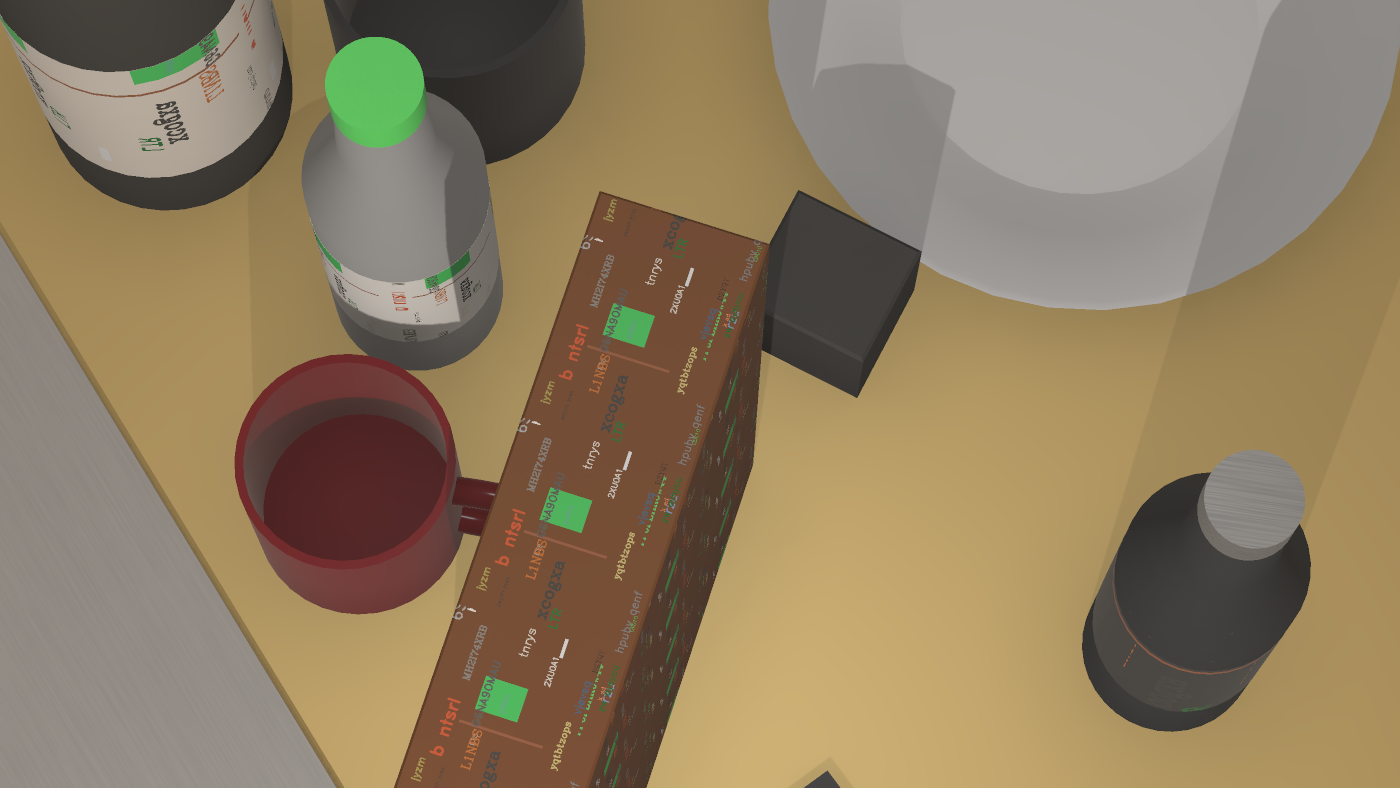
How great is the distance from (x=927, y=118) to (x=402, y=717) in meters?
0.284

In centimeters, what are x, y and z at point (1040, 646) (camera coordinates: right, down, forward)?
(11.8, 8.8, 149.5)

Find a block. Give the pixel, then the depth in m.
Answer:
(834, 292), 1.472 m

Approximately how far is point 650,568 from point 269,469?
314 millimetres

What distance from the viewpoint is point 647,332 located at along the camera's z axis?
1.233 meters

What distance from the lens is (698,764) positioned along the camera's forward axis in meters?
1.484

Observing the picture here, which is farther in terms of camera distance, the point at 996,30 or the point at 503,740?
the point at 996,30

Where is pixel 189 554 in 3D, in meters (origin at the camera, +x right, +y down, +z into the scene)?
(-0.271, 0.085, 2.284)

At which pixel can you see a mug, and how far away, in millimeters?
[355,483], 1504 millimeters

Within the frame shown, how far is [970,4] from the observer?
154.8cm

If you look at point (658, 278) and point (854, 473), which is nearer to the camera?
point (658, 278)

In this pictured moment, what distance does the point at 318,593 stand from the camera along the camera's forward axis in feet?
4.828

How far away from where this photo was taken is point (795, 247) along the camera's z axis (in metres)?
1.476

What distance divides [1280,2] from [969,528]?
224mm

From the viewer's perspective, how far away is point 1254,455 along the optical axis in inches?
50.17

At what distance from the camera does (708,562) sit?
142.9cm

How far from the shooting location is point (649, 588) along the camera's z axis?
3.986ft
